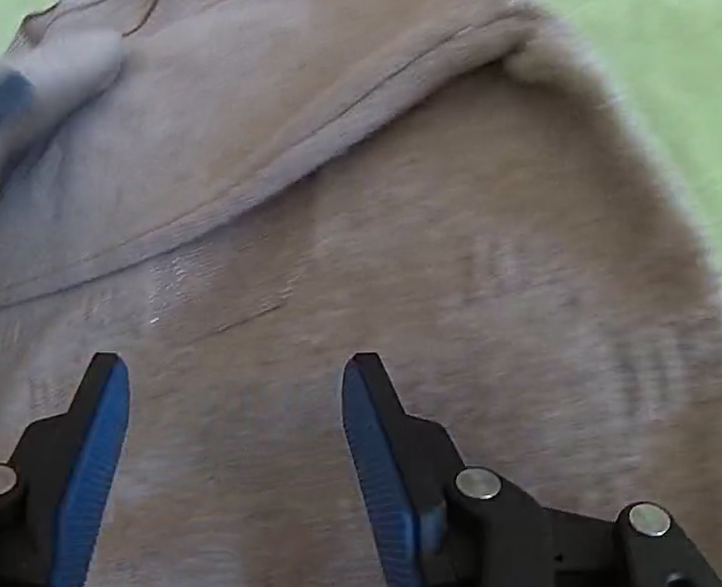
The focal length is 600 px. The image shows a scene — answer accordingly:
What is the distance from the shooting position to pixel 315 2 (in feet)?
0.758

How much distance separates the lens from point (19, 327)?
24.9 cm

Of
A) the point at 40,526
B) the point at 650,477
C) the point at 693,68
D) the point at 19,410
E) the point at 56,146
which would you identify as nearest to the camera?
the point at 40,526

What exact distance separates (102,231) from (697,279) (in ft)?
0.743

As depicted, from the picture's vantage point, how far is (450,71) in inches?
6.28

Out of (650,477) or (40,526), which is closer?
(40,526)

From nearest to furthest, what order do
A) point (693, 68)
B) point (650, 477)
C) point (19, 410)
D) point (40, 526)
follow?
point (40, 526) → point (650, 477) → point (693, 68) → point (19, 410)

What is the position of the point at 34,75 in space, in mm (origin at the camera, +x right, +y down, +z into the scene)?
(-151, -101, 239)

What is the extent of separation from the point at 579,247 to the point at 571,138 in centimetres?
2.8

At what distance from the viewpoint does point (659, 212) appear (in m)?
0.118

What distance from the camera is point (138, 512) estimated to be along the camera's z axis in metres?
0.182

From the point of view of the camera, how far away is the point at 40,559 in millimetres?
66

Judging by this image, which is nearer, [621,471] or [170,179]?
[621,471]

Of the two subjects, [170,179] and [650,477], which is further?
[170,179]

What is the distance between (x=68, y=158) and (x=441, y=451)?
251 mm

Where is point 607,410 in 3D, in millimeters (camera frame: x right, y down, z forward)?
(49, 24, 111)

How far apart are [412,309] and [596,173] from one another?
2.14 inches

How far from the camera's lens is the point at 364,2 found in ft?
0.694

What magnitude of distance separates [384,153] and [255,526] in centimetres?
11.2

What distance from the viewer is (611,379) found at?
0.112m

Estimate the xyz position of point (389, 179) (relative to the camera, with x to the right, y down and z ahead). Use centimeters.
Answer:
(0.8, -3.1, 16.7)

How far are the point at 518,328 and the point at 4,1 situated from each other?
50.8 centimetres

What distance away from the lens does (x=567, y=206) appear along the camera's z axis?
0.430 feet
